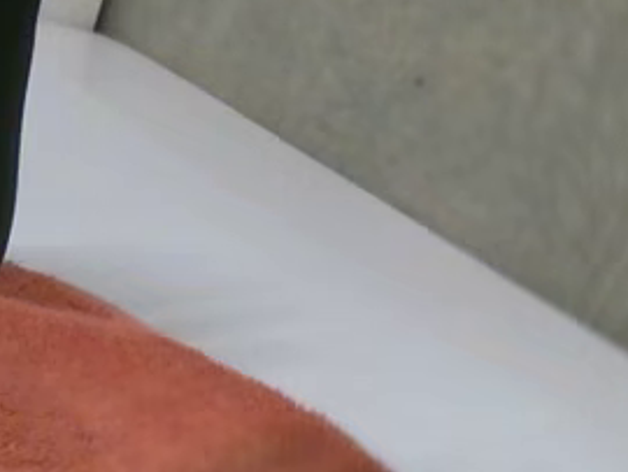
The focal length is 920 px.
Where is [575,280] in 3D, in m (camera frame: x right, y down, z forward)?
(0.196, 0.033, 0.670)

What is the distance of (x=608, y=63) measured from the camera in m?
0.652

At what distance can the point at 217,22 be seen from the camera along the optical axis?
2.969 ft

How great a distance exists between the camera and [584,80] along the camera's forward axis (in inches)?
26.16

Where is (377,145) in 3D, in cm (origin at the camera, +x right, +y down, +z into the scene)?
(5.6, -7.8, 78.5)

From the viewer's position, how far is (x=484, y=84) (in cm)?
71.9

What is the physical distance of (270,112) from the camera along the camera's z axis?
865mm

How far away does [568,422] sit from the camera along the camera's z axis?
0.496 meters

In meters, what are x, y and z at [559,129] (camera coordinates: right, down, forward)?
(0.186, -0.081, 0.678)

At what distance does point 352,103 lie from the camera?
801 mm

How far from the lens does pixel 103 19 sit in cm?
95.6

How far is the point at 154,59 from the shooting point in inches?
37.42
